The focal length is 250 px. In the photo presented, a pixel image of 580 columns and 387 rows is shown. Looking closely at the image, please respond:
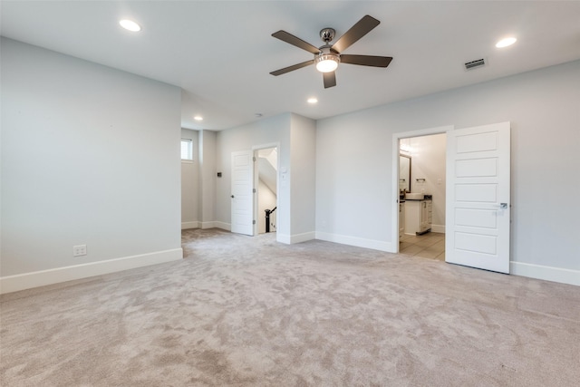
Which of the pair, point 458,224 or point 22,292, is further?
point 458,224

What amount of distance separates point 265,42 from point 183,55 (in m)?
1.07

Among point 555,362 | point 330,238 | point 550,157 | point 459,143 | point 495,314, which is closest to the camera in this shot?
point 555,362

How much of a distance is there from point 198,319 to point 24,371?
3.59 ft

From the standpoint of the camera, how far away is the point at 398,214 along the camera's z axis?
464 centimetres

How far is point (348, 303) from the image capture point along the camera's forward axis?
103 inches

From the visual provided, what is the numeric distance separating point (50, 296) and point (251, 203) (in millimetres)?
3901

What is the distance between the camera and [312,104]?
15.7 feet

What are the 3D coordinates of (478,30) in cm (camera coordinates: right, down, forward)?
(186, -162, 252)

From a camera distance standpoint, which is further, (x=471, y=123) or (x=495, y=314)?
(x=471, y=123)

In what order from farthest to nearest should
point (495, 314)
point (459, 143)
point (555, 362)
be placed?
point (459, 143) → point (495, 314) → point (555, 362)

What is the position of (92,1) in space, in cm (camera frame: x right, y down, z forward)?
(-170, -166, 219)

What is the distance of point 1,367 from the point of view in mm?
1644

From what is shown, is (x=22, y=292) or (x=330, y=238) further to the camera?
(x=330, y=238)

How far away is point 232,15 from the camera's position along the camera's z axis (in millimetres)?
2350

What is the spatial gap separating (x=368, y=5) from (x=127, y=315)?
11.4 ft

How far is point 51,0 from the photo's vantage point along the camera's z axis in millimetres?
2195

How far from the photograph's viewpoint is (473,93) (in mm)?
3822

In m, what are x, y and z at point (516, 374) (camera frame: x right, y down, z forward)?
(1.44, 1.15, 1.62)

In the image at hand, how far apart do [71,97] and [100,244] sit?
189 cm

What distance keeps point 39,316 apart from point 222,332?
1716mm

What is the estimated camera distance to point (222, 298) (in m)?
2.69

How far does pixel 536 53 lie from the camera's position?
2938mm
